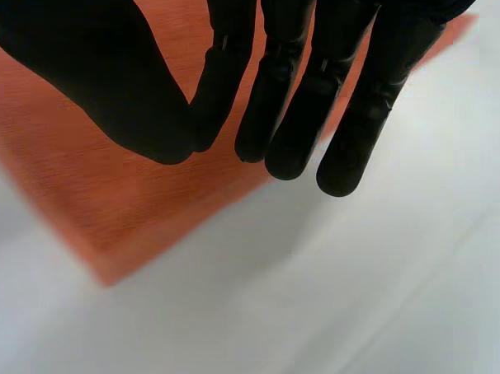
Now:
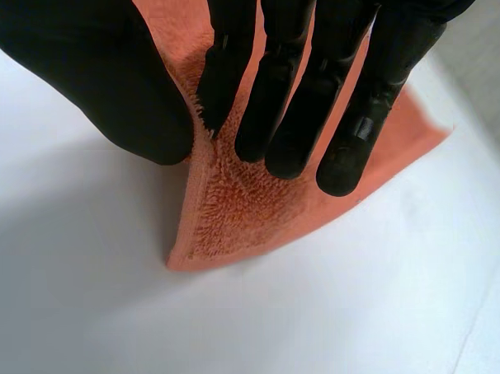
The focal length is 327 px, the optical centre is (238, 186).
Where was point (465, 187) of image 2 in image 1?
out of view
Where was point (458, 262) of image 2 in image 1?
out of view
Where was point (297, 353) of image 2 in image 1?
[379, 153]
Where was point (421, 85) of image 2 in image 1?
out of view
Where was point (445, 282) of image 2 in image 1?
out of view
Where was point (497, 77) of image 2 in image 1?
out of view
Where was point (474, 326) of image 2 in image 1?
out of view
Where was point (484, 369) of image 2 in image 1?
out of view
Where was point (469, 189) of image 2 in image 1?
out of view
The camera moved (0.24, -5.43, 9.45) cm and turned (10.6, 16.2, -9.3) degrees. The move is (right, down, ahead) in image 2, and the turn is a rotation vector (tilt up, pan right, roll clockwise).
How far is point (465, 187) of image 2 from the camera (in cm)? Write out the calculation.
Same point in image 1: out of view, so can't triangulate
Depth by eye ≈ 40.9 cm
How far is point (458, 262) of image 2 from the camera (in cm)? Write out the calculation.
Same point in image 1: out of view, so can't triangulate
Depth by eye ≈ 31.0 cm
